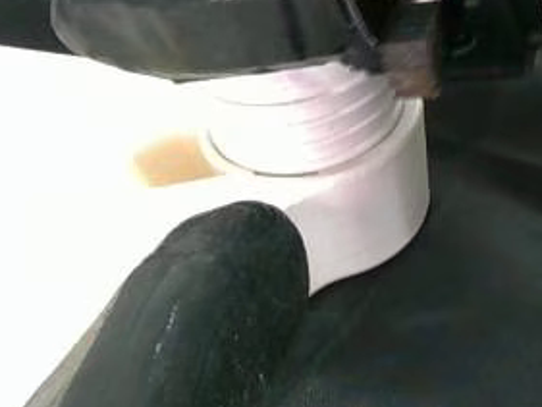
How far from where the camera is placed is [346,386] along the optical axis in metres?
0.164

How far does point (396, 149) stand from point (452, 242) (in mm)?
37

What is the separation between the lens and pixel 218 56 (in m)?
0.125

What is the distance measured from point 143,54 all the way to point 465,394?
9.0 centimetres

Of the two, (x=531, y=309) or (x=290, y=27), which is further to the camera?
(x=531, y=309)

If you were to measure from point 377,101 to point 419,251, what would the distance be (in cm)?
4.9

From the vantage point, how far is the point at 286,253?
0.096 metres

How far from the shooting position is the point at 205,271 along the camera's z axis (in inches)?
3.11

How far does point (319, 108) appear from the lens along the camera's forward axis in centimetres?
14.4

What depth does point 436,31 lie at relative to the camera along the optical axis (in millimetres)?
109

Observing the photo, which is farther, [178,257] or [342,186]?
[342,186]

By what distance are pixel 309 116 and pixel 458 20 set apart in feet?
0.129

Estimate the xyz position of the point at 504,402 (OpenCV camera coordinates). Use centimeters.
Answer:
(4.7, 4.0, 15.2)

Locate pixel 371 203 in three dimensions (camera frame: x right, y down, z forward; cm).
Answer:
(2.1, 0.0, 16.2)

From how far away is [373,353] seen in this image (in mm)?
168

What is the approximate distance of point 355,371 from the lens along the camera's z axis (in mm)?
166

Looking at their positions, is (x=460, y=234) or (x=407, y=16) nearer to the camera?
(x=407, y=16)
